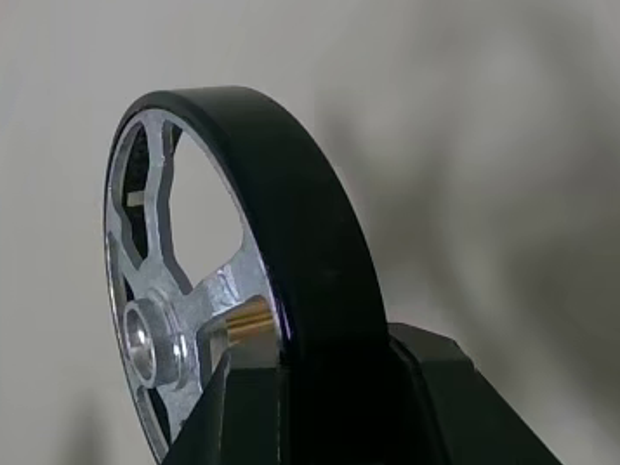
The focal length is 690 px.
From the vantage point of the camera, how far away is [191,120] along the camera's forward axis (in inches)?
3.92

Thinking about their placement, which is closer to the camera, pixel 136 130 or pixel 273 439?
pixel 273 439

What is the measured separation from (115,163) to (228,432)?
87 mm

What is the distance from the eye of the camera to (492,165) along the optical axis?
13.6cm

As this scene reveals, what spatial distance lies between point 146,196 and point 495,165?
2.75 inches

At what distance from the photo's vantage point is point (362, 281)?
0.08 metres

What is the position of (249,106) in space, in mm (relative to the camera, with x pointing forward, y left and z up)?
(100, 9, 18)

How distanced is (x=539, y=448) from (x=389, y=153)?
0.10 meters

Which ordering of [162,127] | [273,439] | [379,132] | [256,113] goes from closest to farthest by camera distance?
1. [273,439]
2. [256,113]
3. [162,127]
4. [379,132]

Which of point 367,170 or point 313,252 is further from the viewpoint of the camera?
point 367,170

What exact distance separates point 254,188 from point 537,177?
0.207 ft

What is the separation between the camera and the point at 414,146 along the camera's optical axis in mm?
152

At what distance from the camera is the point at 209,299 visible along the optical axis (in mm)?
120

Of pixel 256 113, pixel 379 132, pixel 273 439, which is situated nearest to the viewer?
pixel 273 439

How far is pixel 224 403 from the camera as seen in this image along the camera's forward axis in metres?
0.07

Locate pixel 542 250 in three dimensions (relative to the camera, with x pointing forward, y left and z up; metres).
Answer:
(0.124, -0.041, -0.003)

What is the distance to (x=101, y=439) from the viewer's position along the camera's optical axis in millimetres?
250

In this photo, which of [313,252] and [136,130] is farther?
[136,130]

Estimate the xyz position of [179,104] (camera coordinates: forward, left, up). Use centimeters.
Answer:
(10.4, 2.0, 1.9)

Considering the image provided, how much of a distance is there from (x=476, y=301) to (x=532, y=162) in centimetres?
2.7

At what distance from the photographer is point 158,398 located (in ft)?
0.45

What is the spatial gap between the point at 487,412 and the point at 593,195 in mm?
60

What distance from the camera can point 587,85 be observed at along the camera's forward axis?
12.3cm
